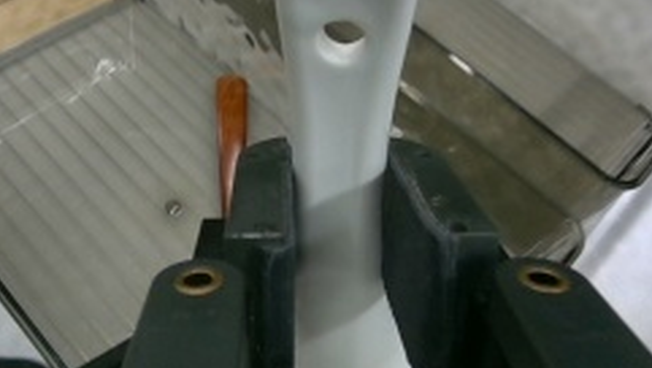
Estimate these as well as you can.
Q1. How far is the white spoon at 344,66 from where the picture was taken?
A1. Roughly 8.9 cm

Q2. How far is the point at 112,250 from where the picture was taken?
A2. Roughly 24.8 cm

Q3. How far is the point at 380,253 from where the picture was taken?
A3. Roughly 9.9 cm

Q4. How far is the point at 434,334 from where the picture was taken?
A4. Roughly 7.8 cm

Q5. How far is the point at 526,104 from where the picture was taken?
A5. Roughly 34.1 cm

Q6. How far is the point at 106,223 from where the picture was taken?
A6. Roughly 25.3 cm

